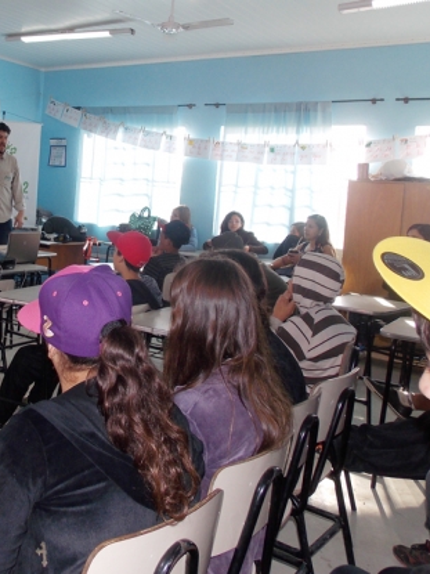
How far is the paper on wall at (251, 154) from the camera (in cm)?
734.8
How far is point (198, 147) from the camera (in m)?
7.73
